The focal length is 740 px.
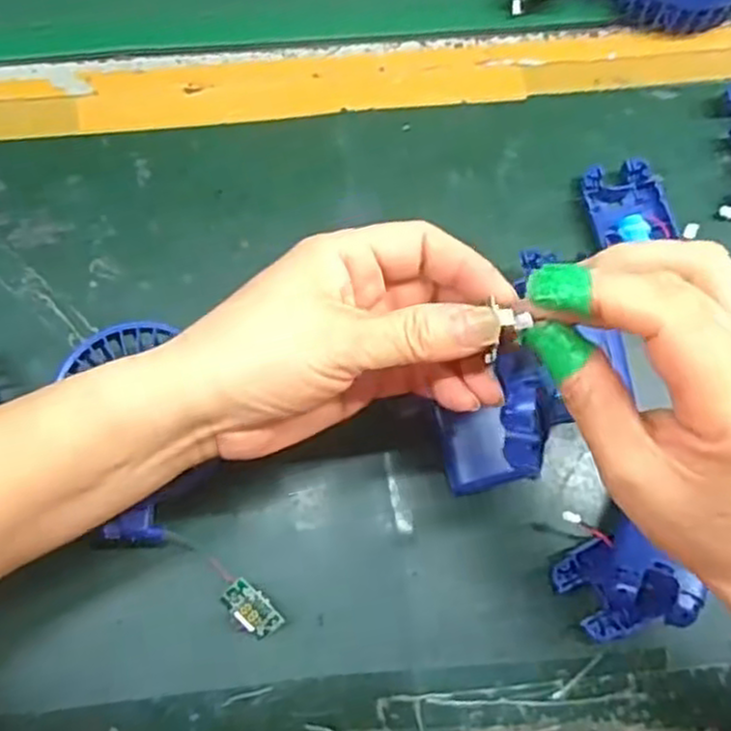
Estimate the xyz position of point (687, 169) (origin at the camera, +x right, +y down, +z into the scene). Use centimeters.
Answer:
(19.0, -11.8, 47.0)

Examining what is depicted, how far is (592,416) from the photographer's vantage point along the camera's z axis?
10.56 inches

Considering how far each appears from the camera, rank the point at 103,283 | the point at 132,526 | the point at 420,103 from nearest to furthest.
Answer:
the point at 132,526 → the point at 103,283 → the point at 420,103

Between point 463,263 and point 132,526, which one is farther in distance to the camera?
point 132,526

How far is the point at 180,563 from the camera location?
0.37 meters

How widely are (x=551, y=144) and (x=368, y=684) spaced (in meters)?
0.33

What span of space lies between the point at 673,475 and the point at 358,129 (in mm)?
285

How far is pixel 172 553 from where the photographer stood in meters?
0.37

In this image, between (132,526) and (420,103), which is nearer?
(132,526)

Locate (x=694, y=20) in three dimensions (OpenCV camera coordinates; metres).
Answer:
(0.199, -0.213, 0.482)

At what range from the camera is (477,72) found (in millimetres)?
471

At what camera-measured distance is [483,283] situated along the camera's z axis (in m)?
0.29

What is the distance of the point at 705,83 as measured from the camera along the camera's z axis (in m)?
0.48

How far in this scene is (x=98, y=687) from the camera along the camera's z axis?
35.7 cm

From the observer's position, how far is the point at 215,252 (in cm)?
42.0

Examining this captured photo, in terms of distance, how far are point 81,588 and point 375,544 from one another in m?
0.15

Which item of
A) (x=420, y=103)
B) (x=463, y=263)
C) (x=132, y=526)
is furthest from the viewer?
(x=420, y=103)

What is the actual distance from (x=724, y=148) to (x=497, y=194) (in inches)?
5.70

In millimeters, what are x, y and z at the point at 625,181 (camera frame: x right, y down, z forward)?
(148, -108, 452)

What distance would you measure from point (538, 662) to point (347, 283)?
0.740ft

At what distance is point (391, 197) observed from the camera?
1.435ft

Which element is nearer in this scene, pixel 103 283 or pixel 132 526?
pixel 132 526

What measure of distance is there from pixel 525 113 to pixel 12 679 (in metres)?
0.43
